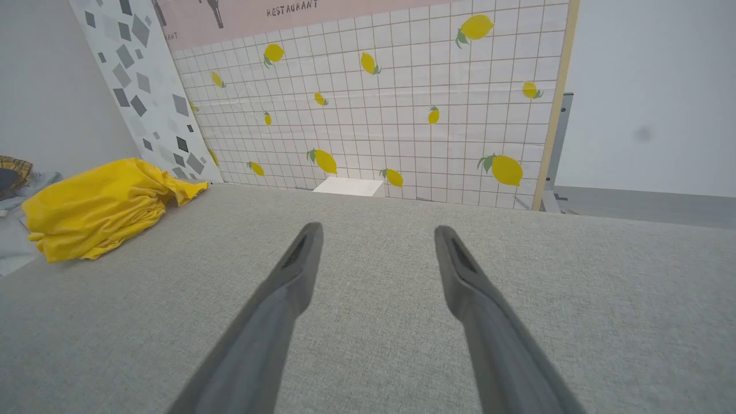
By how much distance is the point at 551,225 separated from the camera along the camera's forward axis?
307 millimetres

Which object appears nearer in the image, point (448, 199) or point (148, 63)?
point (448, 199)

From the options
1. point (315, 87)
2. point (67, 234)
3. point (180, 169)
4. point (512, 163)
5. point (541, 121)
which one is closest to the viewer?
point (67, 234)

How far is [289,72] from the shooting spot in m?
0.88

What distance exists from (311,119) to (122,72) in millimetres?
937

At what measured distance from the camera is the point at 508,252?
271mm

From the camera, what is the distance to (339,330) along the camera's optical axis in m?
0.21

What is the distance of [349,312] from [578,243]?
0.23m

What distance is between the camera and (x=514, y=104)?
0.69 meters

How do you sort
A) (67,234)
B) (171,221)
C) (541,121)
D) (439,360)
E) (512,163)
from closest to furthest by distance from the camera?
(439,360)
(67,234)
(171,221)
(541,121)
(512,163)

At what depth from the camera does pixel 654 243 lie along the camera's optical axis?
265 millimetres

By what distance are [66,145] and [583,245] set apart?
1736 mm

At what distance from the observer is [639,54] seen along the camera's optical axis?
26.41 inches

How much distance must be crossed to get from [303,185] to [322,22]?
0.54m

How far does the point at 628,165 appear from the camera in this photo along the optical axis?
799mm

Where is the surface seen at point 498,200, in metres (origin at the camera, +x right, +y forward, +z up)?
(0.372, 0.813, 0.014)

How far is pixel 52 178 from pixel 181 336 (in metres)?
1.49

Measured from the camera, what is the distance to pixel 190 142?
48.23 inches

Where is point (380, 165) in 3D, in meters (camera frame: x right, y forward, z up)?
(0.042, 0.920, 0.127)

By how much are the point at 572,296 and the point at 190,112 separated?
52.73 inches

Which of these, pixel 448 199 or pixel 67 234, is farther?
pixel 448 199

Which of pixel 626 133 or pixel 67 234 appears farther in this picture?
pixel 626 133

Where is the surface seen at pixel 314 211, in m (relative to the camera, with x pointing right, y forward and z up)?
(-0.072, 0.385, -0.009)
